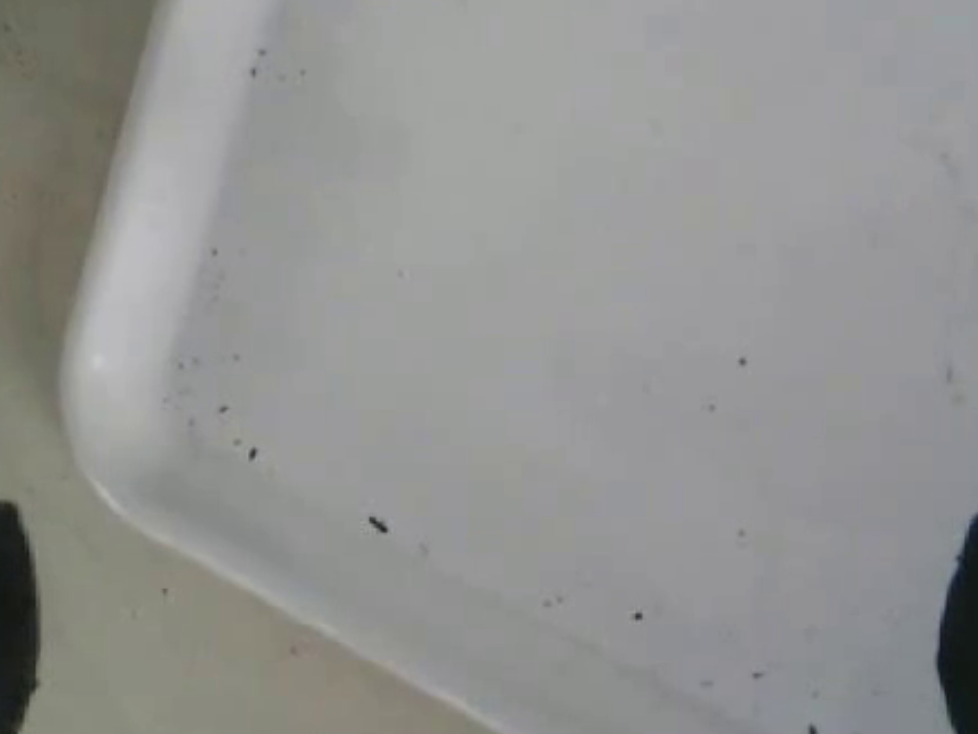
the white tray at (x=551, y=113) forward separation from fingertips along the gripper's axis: 10 centimeters.
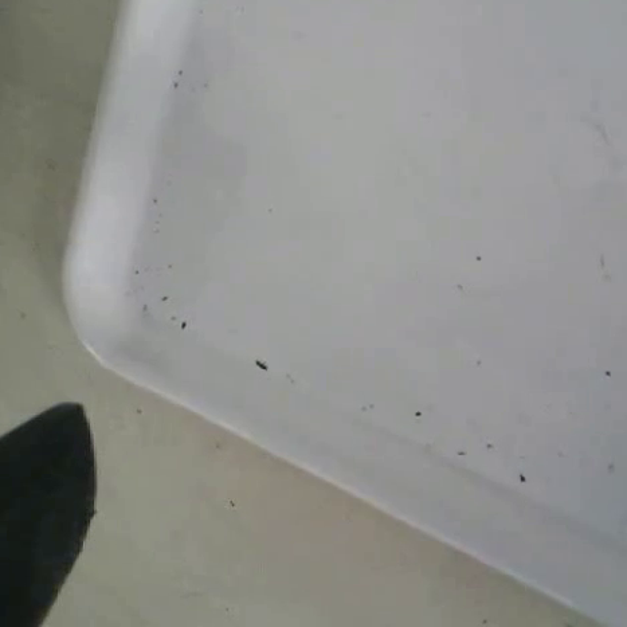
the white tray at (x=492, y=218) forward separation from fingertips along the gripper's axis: 7 centimeters.
